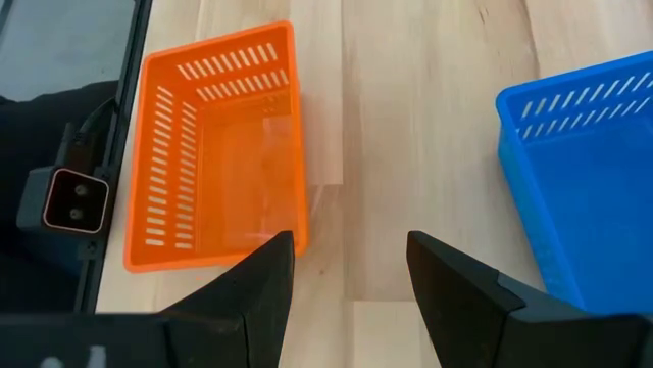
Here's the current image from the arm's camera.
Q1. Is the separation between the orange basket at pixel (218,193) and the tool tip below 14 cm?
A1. no

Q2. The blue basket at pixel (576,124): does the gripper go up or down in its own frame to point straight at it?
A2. up

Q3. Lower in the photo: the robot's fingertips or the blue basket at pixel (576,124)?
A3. the robot's fingertips

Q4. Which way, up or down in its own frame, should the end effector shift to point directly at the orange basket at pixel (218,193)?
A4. down

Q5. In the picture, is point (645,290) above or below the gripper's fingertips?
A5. below

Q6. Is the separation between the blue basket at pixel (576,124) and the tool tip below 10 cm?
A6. no

